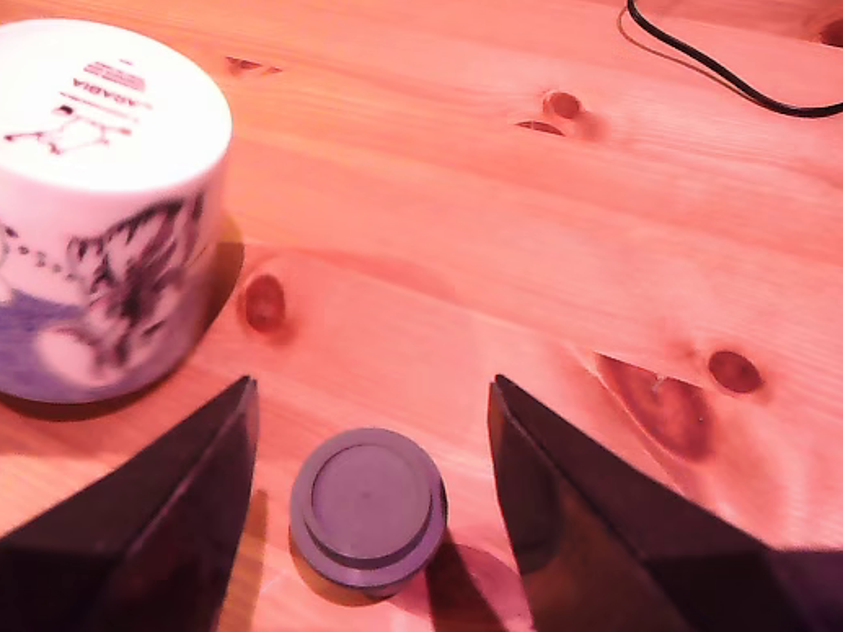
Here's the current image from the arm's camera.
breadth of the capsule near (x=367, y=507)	37 millimetres
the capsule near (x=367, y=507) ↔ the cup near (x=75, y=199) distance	101 millimetres
